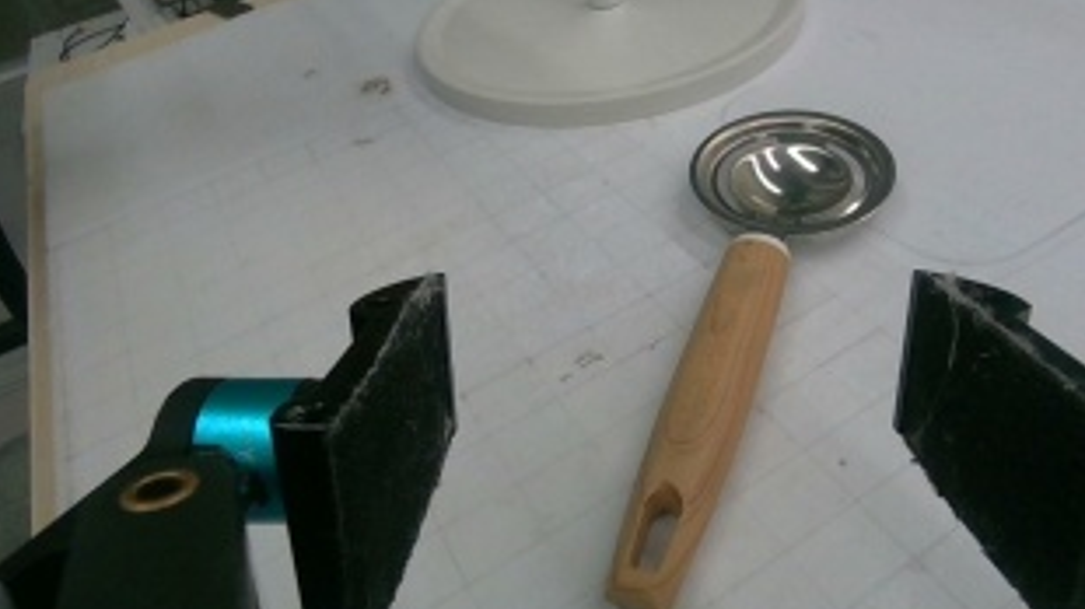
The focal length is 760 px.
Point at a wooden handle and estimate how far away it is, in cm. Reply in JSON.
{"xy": [708, 397], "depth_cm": 20.1}
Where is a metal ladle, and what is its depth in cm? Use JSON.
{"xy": [792, 166], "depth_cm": 27.6}
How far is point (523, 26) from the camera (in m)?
0.403
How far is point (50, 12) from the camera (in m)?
2.355
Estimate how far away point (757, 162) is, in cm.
28.0
